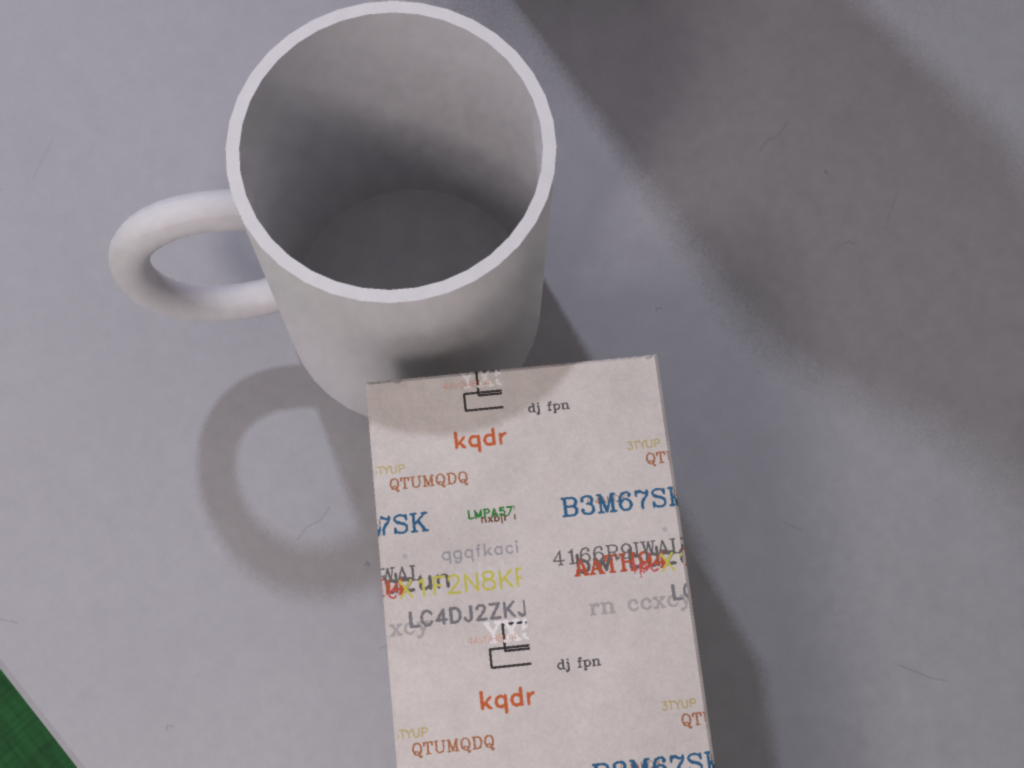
Which object lies further away from the lens, the mug at x=375, y=201 or the spot at x=259, y=140? Return JSON.
=> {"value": "mug at x=375, y=201"}
distance camera the spot at x=979, y=622
Answer in cm. Return JSON.
=> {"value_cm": 40}
Give an estimate of the distance between the mug at x=375, y=201 and the spot at x=259, y=140. Answer in cm. Return JSON.
=> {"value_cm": 9}
Measure the spot at x=266, y=435 to the spot at x=501, y=25, straight line. Answer in cm. Return JSON.
=> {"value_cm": 15}
Tell me whether the spot at x=512, y=522 is closer to the camera than the spot at x=266, y=435. Return JSON.
=> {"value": true}
If I'm looking through this camera, how far away is the spot at x=199, y=605 (cm)? Return JSON.
=> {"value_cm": 40}
Determine whether the spot at x=501, y=25 is positioned farther from the camera than the spot at x=441, y=105. Return JSON.
=> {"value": true}
